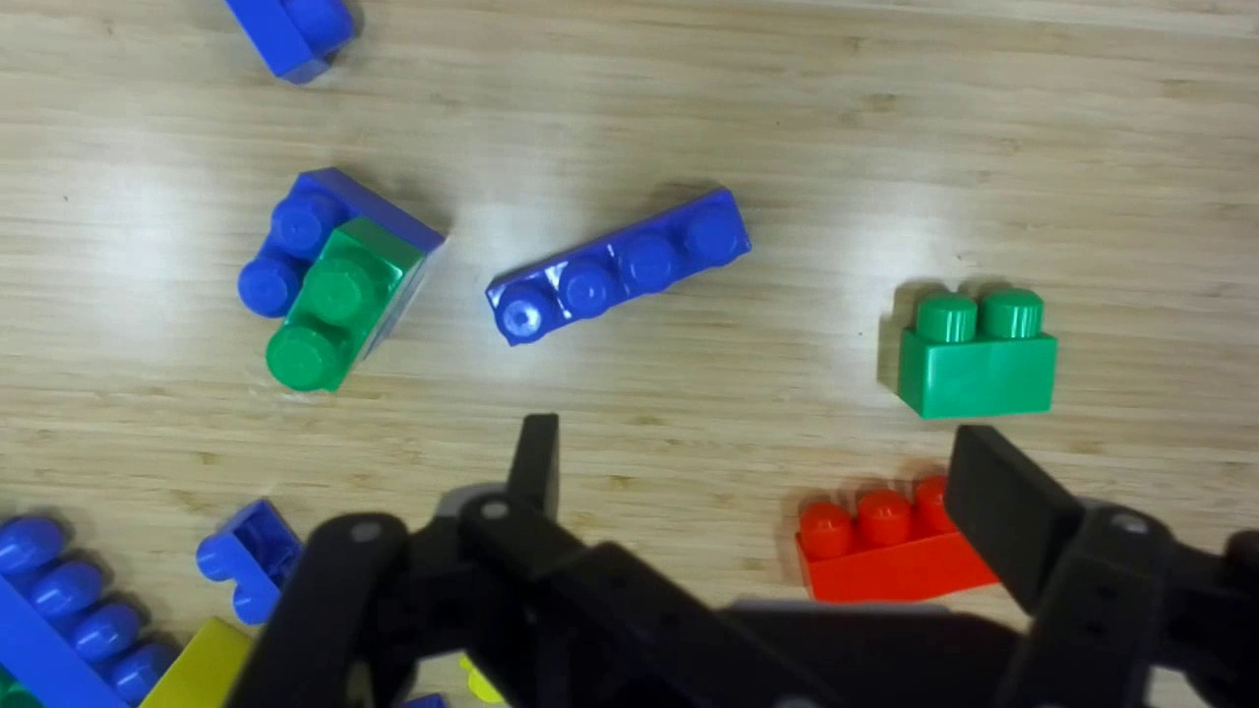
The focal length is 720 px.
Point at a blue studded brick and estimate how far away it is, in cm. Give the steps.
Pixel: (621, 261)
Edges: (495, 318), (742, 218)
Size in pixels = √((742 - 495)² + (318 - 218)²) = 266 px
True size ≈ 12.3 cm
Distance = focal length · true size / size in pixels = 720 · 12.3 / 266 = 33.3 cm
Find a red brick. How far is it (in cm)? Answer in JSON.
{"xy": [886, 569], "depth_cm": 40.7}
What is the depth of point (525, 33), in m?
0.335
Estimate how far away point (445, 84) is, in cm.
34.1
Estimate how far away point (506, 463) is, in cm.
40.7
